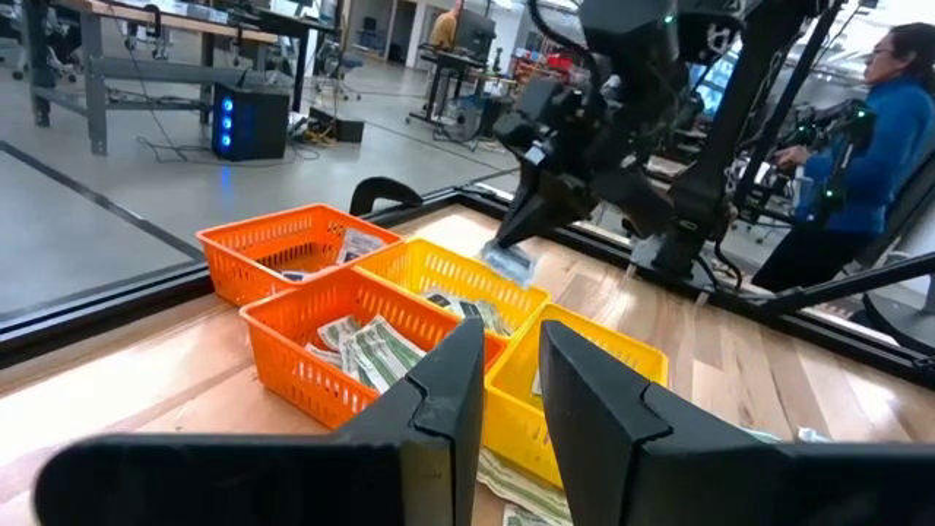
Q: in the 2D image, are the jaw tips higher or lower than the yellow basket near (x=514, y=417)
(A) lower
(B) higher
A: B
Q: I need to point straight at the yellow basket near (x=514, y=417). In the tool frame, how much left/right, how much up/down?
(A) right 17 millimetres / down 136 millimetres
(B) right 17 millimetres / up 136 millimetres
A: A
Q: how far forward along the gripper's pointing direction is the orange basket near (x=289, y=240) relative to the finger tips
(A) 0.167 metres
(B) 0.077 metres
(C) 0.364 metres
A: C
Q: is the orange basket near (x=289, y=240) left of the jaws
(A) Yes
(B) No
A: A
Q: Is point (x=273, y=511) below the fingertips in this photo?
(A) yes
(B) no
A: A
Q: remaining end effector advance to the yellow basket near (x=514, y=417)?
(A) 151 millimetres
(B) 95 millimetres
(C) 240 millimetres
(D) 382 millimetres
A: A
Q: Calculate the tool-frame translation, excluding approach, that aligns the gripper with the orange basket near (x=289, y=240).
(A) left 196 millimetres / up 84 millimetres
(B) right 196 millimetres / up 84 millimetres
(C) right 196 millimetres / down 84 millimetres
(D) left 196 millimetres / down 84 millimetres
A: D
